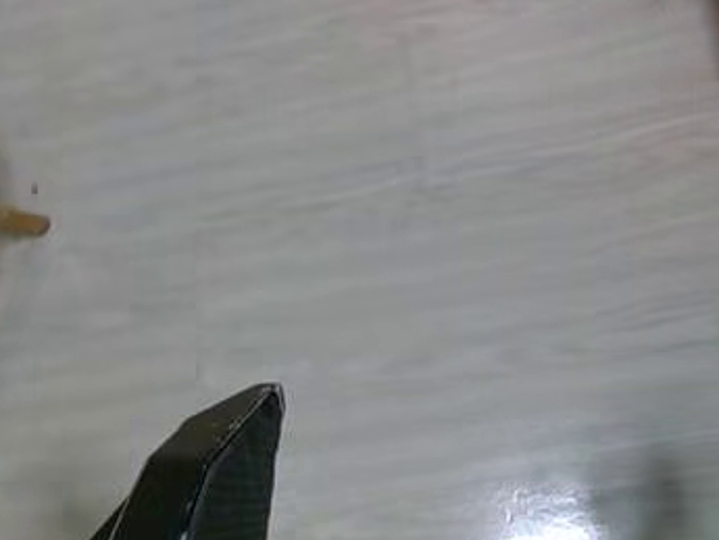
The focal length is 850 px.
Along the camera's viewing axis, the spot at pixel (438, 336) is 74.2 centimeters out.
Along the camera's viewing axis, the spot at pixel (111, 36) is 91.3 centimeters out.
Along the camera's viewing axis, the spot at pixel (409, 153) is 80.6 centimeters out.
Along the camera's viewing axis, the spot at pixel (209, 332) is 80.8 centimeters out.
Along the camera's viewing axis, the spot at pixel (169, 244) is 84.3 centimeters out.
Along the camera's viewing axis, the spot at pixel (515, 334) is 72.7 centimeters out.
